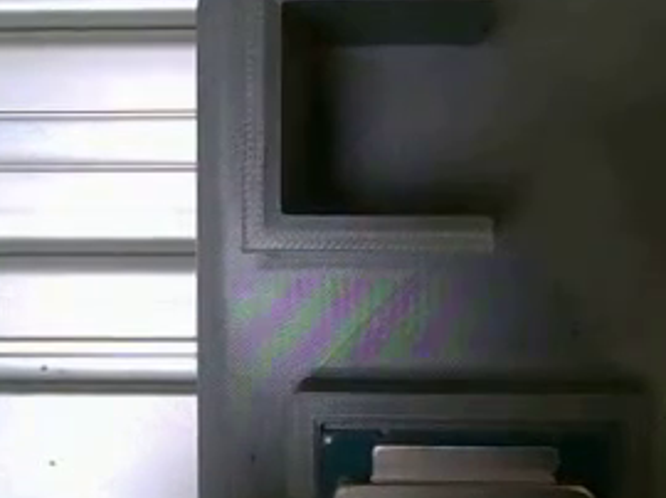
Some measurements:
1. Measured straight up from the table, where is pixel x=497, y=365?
0.000 m
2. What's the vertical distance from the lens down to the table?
0.165 m
